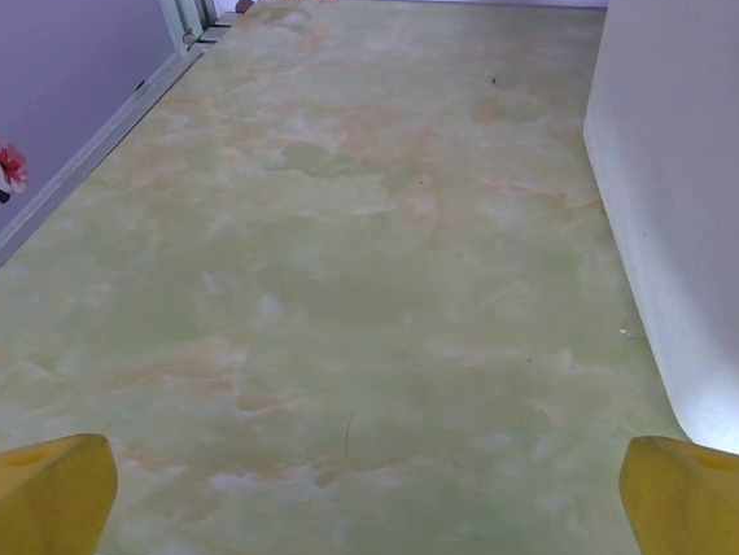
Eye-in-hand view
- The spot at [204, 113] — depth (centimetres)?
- 30.9 cm.
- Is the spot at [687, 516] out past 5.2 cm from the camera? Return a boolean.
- True
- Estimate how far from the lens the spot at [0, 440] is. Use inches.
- 6.9 in.
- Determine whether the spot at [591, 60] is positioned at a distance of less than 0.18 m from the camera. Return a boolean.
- False
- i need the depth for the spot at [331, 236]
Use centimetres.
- 23.3 cm.
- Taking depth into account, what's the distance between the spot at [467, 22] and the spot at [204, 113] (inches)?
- 8.1 in.
